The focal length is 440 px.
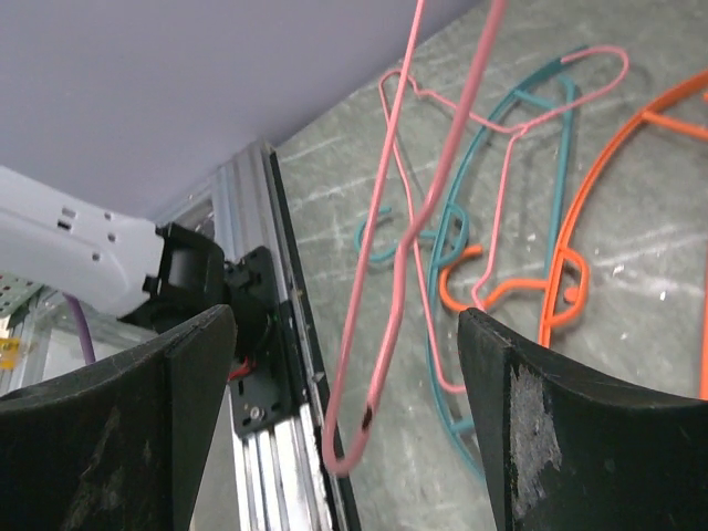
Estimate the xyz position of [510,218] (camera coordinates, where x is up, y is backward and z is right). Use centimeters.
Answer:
(3.7, -36.7, 12.5)

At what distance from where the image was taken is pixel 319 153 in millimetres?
540

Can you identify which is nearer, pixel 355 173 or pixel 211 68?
pixel 355 173

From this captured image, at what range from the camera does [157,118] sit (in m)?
0.556

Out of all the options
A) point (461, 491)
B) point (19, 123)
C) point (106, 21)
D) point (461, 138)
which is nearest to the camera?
point (461, 491)

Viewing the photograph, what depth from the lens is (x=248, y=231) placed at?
53.8 centimetres

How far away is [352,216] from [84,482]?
15.92 inches

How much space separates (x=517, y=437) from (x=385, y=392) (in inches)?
10.85

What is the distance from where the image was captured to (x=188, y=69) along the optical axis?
20.37 inches

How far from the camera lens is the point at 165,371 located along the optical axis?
96mm

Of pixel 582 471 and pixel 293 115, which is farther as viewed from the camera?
pixel 293 115

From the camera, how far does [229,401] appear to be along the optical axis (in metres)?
0.428

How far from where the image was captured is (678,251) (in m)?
0.292

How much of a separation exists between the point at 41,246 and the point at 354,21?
424 mm

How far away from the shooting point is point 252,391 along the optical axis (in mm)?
412

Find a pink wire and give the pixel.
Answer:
(387, 332)

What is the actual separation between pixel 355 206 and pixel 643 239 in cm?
26.5

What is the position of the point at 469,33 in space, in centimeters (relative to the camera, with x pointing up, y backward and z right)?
(26.2, -49.5, 12.3)
